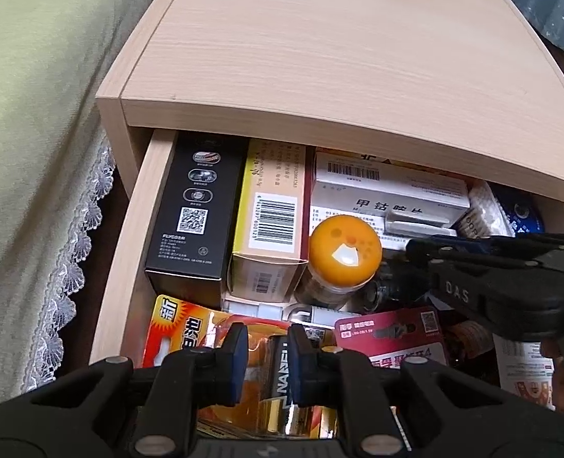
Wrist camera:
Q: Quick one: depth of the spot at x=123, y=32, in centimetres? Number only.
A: 50.2
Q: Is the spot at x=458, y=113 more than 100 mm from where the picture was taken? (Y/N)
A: Y
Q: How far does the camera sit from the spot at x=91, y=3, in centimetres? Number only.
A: 39.4
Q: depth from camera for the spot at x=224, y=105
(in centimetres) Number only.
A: 19.9
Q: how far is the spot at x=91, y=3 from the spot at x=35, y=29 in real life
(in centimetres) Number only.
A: 9.2
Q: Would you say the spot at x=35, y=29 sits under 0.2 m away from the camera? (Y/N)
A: N
